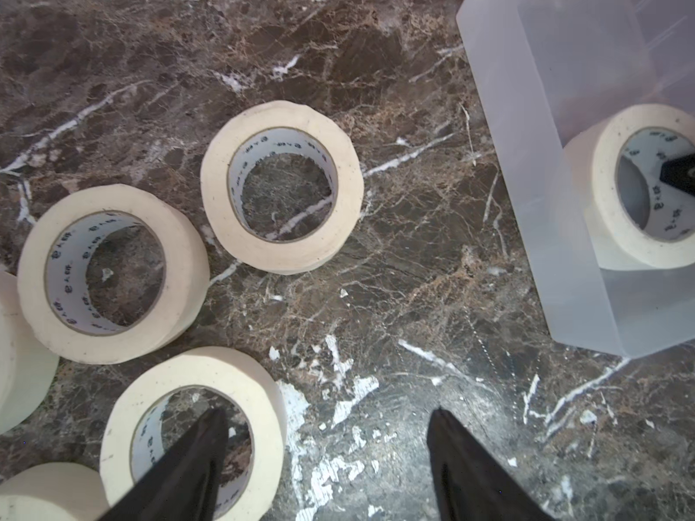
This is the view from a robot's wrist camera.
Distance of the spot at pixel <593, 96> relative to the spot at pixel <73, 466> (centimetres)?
51.7 centimetres

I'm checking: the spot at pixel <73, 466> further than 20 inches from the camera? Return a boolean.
False

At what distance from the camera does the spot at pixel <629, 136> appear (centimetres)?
22.7 centimetres

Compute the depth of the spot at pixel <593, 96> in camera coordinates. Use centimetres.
28.1 centimetres

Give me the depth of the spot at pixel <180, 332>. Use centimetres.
20.5 centimetres

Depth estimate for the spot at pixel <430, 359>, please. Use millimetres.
242 millimetres

